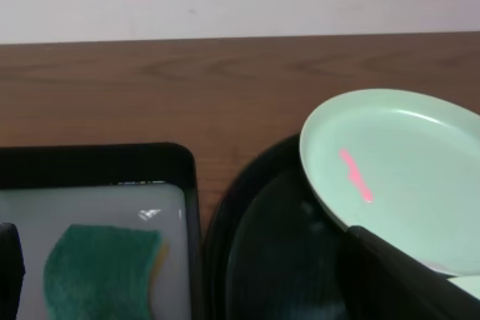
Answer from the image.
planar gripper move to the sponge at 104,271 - 4.4 centimeters left / 12.2 centimeters down
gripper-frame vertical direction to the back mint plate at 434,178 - down
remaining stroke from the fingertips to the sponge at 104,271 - 10.0 centimeters
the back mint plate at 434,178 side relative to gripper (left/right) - right
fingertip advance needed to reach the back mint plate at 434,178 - 19.4 centimeters
